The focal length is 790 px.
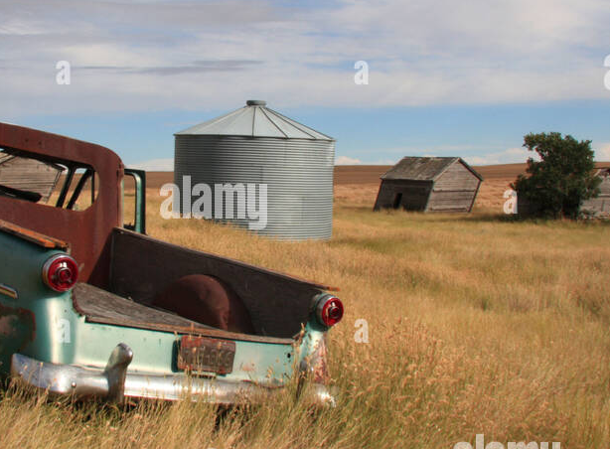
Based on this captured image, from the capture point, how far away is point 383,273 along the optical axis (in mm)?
16791

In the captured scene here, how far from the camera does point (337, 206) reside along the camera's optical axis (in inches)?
2067

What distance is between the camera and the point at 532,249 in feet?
83.2

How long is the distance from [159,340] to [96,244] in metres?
2.40

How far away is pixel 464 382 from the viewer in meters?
6.47

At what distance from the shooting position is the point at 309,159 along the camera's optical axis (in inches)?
1109

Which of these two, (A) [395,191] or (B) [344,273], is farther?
(A) [395,191]

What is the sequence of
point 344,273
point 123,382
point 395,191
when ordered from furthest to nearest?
1. point 395,191
2. point 344,273
3. point 123,382

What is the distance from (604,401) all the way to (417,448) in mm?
2702

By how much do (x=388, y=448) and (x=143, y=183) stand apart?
367 centimetres

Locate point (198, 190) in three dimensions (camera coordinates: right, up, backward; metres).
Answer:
(-3.89, 1.24, -28.56)

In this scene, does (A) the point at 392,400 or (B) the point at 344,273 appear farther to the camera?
(B) the point at 344,273

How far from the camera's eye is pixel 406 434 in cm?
533

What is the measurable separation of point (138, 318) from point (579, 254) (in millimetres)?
19378

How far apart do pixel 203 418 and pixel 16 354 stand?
113 centimetres

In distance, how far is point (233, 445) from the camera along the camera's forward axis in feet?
15.3

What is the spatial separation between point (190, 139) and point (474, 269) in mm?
12546

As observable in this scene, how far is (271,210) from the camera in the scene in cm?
2737

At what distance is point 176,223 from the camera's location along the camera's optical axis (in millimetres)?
21498

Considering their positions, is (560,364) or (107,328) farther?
(560,364)

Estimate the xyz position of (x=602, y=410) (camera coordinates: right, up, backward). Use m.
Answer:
(2.27, -1.44, -6.38)

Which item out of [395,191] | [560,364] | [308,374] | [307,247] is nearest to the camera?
[308,374]

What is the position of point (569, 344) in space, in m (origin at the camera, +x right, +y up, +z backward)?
(3.18, -1.46, -10.04)
